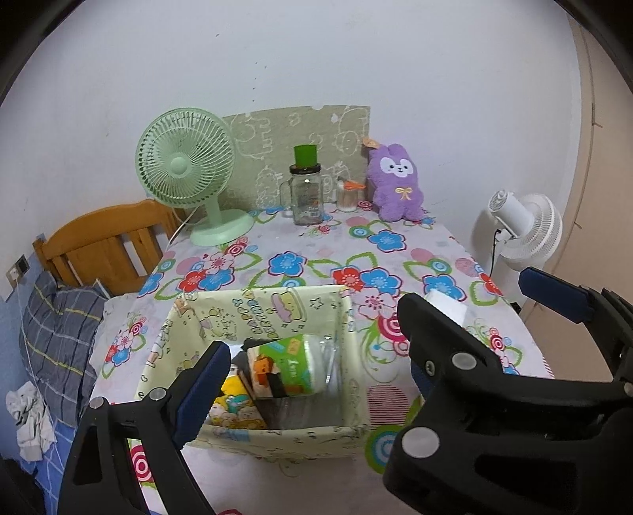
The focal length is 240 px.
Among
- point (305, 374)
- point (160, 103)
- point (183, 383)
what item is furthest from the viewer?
point (160, 103)

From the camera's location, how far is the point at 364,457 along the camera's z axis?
7.61 inches

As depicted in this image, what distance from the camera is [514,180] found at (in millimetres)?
660

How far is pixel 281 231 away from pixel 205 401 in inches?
20.06

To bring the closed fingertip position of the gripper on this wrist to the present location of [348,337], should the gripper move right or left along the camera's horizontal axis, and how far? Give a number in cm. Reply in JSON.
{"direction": "right", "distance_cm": 2.5}

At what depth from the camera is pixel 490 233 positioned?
80.3cm

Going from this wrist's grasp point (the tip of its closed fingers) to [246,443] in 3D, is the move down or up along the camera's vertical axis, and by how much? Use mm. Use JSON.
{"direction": "down", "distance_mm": 86}

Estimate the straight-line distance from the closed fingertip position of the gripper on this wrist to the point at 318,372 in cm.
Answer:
8.3

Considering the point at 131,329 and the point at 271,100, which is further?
the point at 271,100

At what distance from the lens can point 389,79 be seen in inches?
18.59

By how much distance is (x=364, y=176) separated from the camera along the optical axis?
0.650 m

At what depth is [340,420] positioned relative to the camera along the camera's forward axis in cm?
22.3

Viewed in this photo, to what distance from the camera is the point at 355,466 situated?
186 millimetres

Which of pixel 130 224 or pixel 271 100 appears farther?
pixel 130 224

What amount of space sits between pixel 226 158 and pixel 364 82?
0.416m

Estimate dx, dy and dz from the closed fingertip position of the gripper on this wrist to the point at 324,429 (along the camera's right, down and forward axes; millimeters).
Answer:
(4, 67, 10)

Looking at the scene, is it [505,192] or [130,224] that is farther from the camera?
[130,224]

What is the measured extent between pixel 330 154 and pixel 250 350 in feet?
1.848

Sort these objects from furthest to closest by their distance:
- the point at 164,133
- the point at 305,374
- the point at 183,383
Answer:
the point at 164,133, the point at 305,374, the point at 183,383

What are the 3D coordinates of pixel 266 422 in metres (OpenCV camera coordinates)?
(-0.055, 0.151, 0.218)

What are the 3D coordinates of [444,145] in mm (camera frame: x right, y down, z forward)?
(382, -400, 594)

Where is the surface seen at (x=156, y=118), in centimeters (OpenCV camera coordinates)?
(-30.4, -29.6, 30.6)

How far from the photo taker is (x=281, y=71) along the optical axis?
0.447m

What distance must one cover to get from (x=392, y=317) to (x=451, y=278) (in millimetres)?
160

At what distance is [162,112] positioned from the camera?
451mm

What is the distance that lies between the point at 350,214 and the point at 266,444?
0.559 m

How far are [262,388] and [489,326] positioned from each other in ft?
1.098
